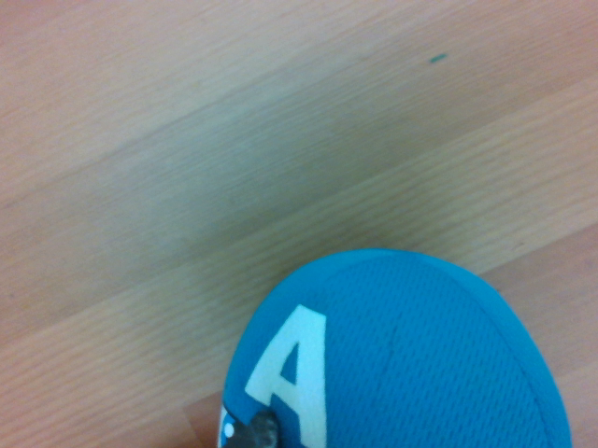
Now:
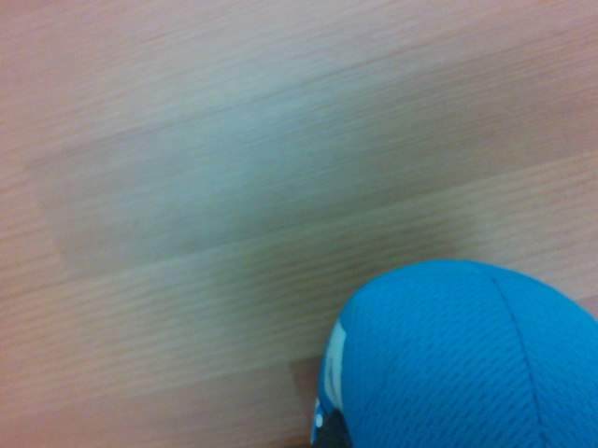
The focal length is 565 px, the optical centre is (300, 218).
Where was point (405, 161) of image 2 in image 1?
[254, 191]
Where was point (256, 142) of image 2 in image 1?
[117, 191]
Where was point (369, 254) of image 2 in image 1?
[236, 277]
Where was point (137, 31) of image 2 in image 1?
out of view
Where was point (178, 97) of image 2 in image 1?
[40, 160]
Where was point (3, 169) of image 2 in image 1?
out of view
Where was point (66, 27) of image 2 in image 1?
out of view
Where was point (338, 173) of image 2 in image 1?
[196, 209]
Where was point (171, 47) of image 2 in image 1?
[26, 117]
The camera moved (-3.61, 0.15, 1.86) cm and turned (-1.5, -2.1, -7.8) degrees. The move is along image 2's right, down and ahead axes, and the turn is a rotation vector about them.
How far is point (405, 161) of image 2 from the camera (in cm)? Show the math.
In image 1: (254, 191)
Lens distortion: small
Corrected for the turn = (254, 191) rotated by (1.5, 2.1, 7.8) degrees = (280, 172)
Disparity in x = 280 - 405 = -125 px
Pixels from centre = 280 - 300 = -20 px
Depth = (focal length · move right - pixels from centre · move ahead) / disparity = (565 · (-3.61) - (-20) · 1.86) / (-125) = (-2039.65 - (-37.2)) / (-125) = -2002.45 / (-125) = 16.0 cm
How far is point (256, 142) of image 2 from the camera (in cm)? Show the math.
In image 1: (117, 191)
Lens distortion: small
Corrected for the turn = (117, 191) rotated by (1.5, 2.1, 7.8) degrees = (145, 154)
Disparity in x = 145 - 256 = -111 px
Pixels from centre = 145 - 300 = -155 px
Depth = (focal length · move right - pixels from centre · move ahead) / disparity = (565 · (-3.61) - (-155) · 1.86) / (-111) = (-2039.65 - (-288.3)) / (-111) = -1751.35 / (-111) = 15.8 cm
